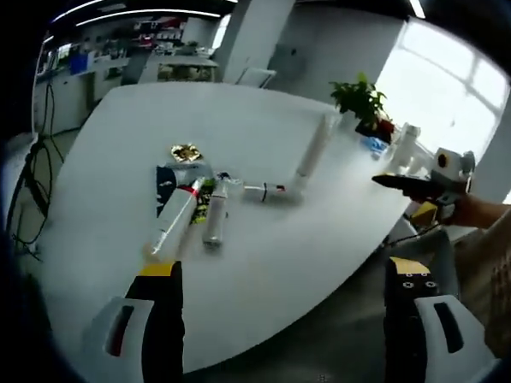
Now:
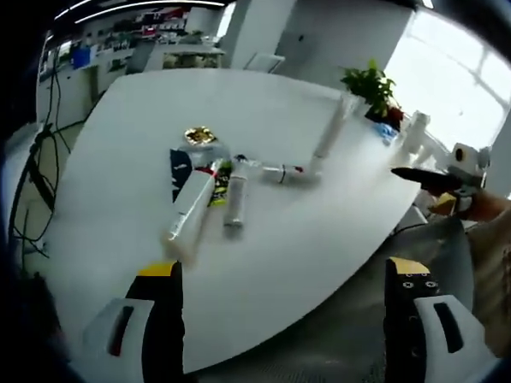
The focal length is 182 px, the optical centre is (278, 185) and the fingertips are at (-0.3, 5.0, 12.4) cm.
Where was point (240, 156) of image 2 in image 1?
[223, 173]
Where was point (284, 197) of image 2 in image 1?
[265, 215]
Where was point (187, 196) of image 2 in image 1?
[168, 213]
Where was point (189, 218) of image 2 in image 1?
[169, 235]
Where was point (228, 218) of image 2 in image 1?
[206, 236]
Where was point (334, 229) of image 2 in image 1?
[316, 247]
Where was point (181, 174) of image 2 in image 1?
[166, 191]
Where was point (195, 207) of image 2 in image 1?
[175, 224]
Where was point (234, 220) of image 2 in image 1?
[212, 238]
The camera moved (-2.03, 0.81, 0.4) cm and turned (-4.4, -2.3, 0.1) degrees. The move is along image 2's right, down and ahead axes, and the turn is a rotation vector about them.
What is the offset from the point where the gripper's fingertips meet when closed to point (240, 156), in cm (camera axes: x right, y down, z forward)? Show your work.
In image 1: (223, 173)
Lens distortion: small
Without the rotation = (223, 173) rotated by (4.4, 2.3, -0.1) degrees = (230, 159)
Disparity in x = 230 - 240 = -10 px
Pixels from centre = 230 - 278 = -48 px
Depth = (focal length * move right - pixels from centre * move ahead) / disparity = (182 * (-2.03) - (-48) * 0.4) / (-10) = (-369.46 - (-19.2)) / (-10) = -350.26 / (-10) = 35.0 cm
Right of the camera: about -7.5 cm
Down from the camera: about -5.8 cm
From the fingertips = (right, down, depth) - fingertips = (-7.5, -5.8, 35.0) - (-0.3, 5.0, 12.4) = (-7.2, -10.8, 22.6) cm
Between the fingers? no
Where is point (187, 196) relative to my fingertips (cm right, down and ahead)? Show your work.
In image 1: (168, 213)
Lens distortion: too large to triangulate
Depth: about 21.1 cm
Right of the camera: about -11.6 cm
Down from the camera: about 1.4 cm
From the fingertips = (right, down, depth) - fingertips = (-11.6, 1.4, 21.1) - (-0.3, 5.0, 12.4) = (-11.3, -3.6, 8.7) cm
Between the fingers? no
